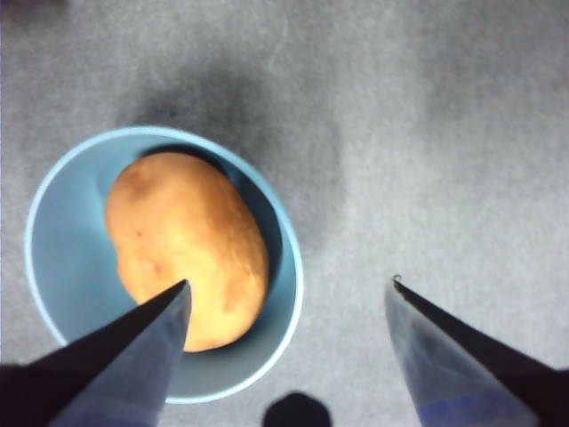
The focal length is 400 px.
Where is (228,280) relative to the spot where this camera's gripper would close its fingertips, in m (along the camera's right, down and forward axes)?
(-0.027, 0.004, 0.040)

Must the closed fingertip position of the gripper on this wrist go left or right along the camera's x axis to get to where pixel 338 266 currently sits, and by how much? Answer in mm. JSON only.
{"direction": "right", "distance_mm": 26}

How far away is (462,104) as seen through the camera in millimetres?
192

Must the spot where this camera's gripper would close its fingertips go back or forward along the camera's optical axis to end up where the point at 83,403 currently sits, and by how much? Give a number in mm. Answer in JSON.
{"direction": "back", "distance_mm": 61}

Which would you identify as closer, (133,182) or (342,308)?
(133,182)

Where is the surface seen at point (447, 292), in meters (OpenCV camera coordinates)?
(0.084, 0.043, 0.216)

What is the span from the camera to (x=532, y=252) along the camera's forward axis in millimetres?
204

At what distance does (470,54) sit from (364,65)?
0.158 ft

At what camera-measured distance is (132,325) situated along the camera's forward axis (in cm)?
9.6

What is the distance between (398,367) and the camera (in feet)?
0.76

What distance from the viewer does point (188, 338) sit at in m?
0.18

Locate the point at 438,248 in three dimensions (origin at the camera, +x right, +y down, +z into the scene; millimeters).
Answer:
(77, 19, 211)

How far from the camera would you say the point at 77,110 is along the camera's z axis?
21.9cm

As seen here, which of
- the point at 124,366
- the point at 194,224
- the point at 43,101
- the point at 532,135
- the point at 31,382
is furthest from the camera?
the point at 43,101

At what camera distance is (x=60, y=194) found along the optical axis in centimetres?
18.3

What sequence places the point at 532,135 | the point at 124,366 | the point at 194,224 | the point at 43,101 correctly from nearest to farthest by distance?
the point at 124,366, the point at 194,224, the point at 532,135, the point at 43,101

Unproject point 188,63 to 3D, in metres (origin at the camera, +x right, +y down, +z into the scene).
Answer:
(-0.052, -0.075, 0.204)

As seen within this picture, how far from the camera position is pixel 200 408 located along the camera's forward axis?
0.854 ft

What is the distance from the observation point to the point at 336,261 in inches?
8.67

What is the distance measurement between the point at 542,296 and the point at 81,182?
237 mm

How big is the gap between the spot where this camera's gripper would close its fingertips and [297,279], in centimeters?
3.5

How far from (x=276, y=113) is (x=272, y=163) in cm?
2.6

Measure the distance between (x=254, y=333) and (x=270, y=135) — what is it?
3.98 inches

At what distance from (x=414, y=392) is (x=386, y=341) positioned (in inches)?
4.76

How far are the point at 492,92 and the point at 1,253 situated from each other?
294 millimetres

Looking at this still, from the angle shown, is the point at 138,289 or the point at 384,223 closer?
the point at 138,289

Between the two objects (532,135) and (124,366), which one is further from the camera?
(532,135)
